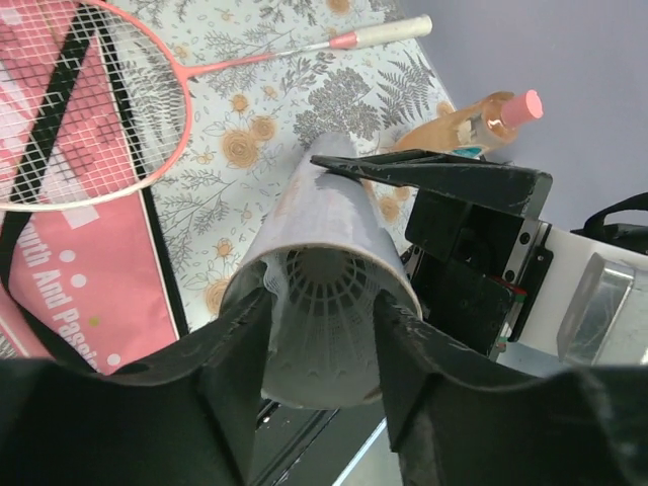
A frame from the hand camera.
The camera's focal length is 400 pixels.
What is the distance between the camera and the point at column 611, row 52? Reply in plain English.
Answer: Estimated at 51.7 cm.
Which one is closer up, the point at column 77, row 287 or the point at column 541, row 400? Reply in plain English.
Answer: That would be the point at column 541, row 400.
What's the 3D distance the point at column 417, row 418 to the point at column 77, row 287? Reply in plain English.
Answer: Around 35.5 cm.
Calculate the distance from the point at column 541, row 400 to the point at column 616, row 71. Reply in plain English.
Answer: I get 65.8 cm.
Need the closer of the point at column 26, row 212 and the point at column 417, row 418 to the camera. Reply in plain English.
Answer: The point at column 417, row 418, by the look of it.
